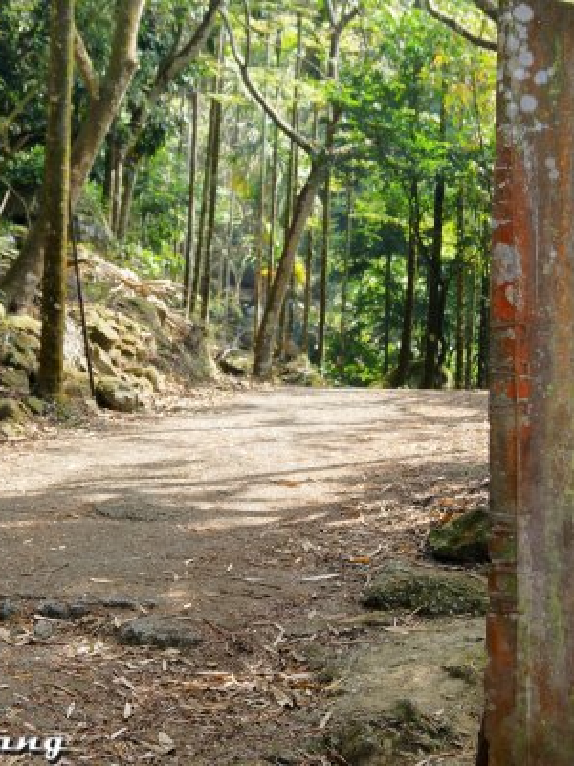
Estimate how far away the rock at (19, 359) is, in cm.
1019.5
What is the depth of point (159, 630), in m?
4.316
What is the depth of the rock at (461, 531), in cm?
533.2
